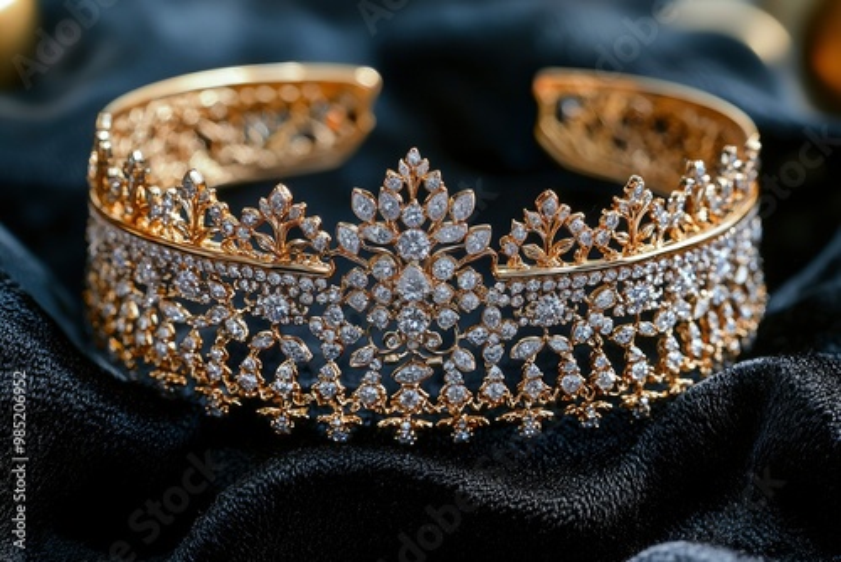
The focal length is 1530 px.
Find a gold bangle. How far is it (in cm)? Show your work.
Position in the image: (419, 256)
Opposite edges: (91, 246), (757, 266)
Size in pixels = sqrt((757 - 91)^2 + (266 - 246)^2) = 666 px
Actual size: about 6.8 cm
Depth = focal length * actual size / size in pixels = 1530 * 6.8 / 666 = 15.6 cm
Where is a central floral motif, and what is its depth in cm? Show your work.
Position in the image: (414, 291)
Opposite edges: (411, 150), (414, 436)
Size in pixels = sqrt((414 - 411)^2 + (436 - 150)^2) = 286 px
Actual size: about 2.7 cm
Depth = focal length * actual size / size in pixels = 1530 * 2.7 / 286 = 14.4 cm
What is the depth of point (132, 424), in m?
0.152
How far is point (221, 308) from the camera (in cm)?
15.1
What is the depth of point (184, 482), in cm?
15.2
